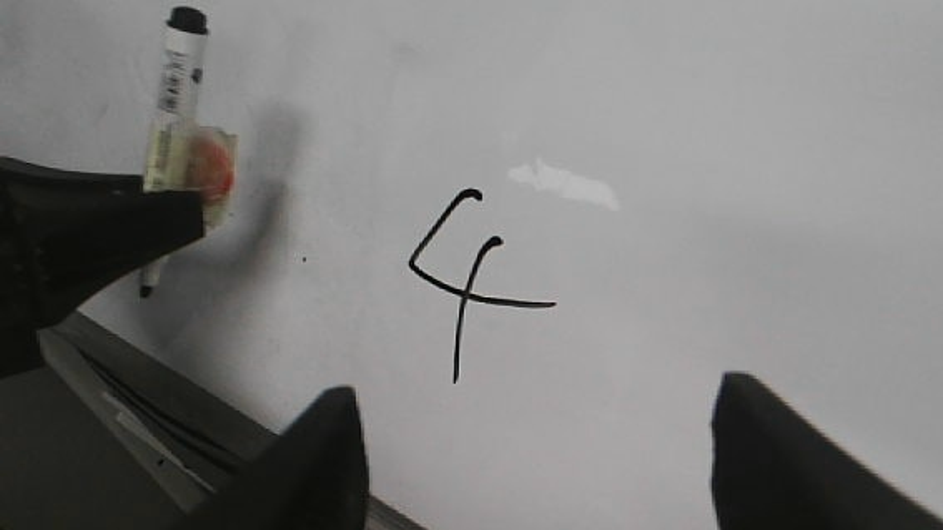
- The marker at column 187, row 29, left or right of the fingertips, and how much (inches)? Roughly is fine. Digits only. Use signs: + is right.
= -5
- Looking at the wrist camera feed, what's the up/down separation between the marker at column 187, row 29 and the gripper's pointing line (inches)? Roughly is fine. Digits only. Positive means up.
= +1
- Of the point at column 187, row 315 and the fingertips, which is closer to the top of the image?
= the point at column 187, row 315
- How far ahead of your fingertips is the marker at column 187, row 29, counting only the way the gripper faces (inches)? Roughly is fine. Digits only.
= 9
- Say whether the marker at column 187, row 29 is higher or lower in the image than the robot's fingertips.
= higher
